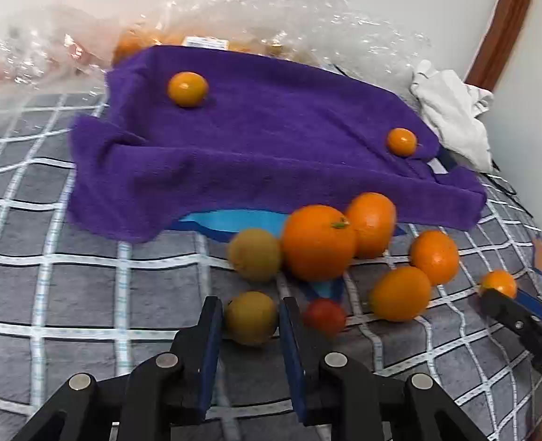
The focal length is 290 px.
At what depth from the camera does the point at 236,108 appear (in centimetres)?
25.6

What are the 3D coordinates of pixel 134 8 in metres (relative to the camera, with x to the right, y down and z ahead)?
(-0.194, -0.320, 0.307)

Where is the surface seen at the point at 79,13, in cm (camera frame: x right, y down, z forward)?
(-23.7, -27.1, 23.4)

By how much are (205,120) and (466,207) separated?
25.3 cm

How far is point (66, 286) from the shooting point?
11.0 centimetres

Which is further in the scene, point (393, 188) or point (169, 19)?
point (169, 19)

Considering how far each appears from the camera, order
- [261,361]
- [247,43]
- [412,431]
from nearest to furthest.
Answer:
[412,431] → [261,361] → [247,43]

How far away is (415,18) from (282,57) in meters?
0.34

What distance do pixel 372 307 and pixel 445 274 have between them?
0.07m

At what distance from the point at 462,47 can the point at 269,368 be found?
0.76 meters

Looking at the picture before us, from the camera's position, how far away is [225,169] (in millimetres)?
151

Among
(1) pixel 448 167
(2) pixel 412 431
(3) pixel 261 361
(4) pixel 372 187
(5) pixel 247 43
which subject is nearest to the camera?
(2) pixel 412 431

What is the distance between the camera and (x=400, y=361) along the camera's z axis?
0.14 m

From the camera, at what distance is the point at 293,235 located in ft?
0.48

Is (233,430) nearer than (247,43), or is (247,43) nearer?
(233,430)

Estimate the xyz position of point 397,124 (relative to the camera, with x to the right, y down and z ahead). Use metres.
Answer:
(0.166, -0.126, 0.337)

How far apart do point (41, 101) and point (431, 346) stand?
37.0 centimetres

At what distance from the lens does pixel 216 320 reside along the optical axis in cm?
10.1

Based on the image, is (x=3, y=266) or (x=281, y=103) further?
(x=281, y=103)

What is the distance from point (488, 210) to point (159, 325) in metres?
0.36

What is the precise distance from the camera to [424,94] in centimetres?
40.4

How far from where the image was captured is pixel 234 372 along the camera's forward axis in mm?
111

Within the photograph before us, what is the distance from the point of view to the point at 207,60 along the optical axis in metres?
0.27
